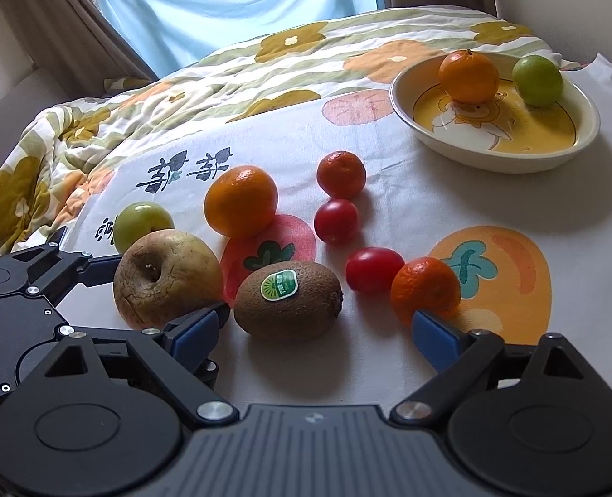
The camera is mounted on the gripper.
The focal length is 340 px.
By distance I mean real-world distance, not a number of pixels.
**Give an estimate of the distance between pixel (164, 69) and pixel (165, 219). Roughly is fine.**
64 in

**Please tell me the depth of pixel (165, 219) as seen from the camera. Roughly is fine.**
10 in

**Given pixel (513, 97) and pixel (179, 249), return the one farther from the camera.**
pixel (513, 97)

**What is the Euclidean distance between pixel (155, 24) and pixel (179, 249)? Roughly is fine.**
66 in

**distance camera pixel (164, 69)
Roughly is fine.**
58 in

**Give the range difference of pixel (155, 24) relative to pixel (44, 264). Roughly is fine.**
43 in

